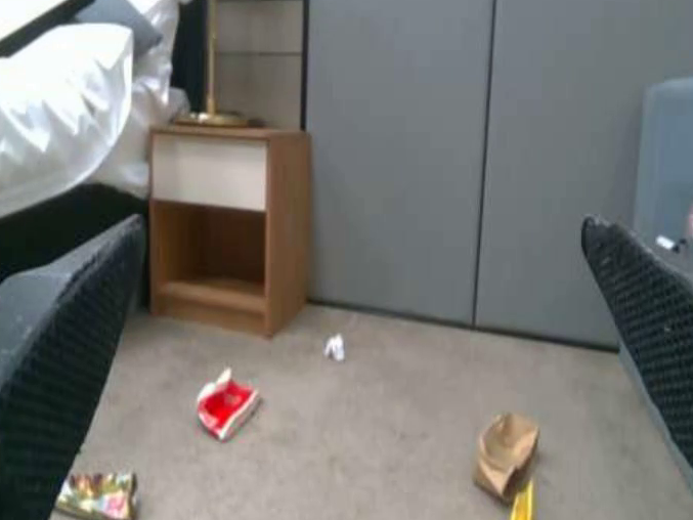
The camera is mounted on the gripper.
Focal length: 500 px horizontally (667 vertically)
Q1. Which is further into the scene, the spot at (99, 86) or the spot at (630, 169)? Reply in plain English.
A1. That's the spot at (630, 169).

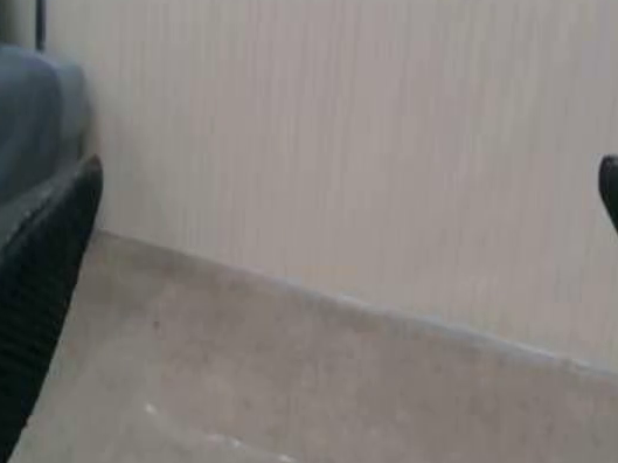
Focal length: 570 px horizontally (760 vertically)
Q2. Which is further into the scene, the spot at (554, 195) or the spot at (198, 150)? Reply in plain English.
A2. That's the spot at (198, 150).

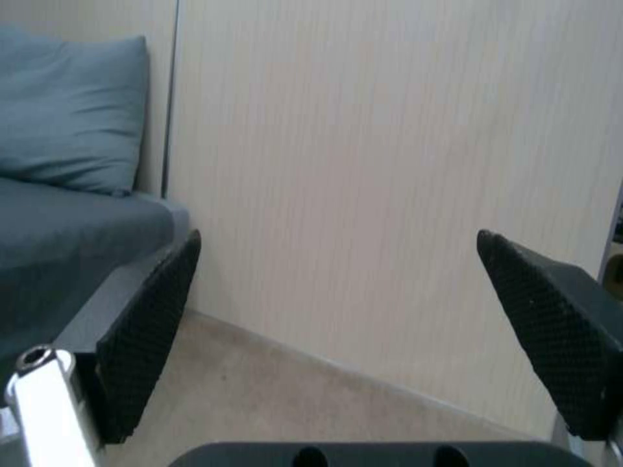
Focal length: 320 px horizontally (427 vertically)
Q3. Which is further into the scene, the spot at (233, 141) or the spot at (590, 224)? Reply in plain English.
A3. That's the spot at (233, 141).

